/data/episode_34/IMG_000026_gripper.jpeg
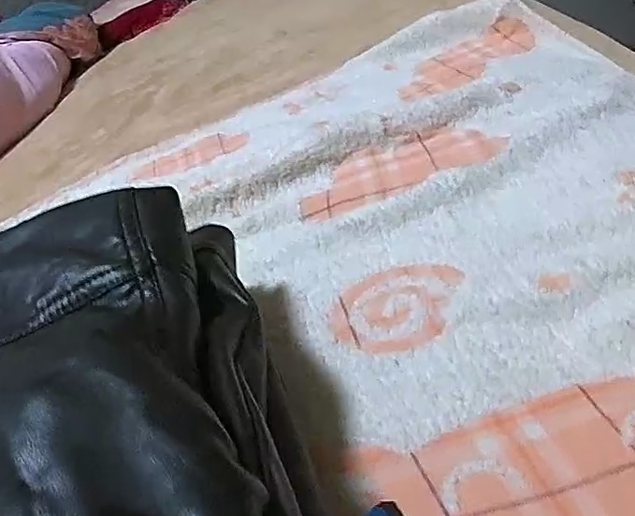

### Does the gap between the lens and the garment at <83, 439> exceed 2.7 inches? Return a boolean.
true

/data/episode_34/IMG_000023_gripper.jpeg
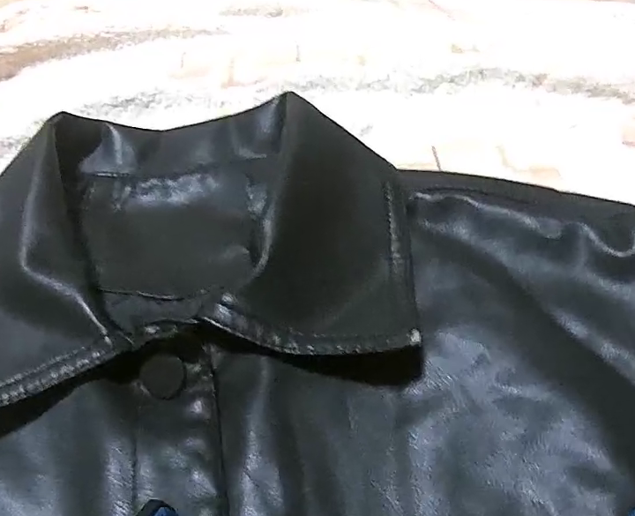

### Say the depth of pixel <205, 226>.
8.5 inches

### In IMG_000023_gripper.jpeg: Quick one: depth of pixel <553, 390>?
6.7 inches

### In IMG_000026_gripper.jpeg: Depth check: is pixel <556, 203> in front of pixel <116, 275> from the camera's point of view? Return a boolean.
false

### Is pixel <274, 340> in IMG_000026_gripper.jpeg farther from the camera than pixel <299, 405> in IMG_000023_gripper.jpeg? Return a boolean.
true

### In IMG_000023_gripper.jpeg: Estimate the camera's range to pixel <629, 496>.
5.6 inches

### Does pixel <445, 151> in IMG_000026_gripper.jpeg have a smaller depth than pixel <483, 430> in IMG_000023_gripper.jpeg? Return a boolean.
false

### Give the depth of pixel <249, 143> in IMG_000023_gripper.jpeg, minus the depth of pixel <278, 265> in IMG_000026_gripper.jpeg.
-3.9 inches

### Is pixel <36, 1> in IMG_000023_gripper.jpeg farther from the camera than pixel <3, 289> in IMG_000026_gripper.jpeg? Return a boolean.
true

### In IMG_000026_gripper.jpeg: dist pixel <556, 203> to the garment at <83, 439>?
10.4 inches

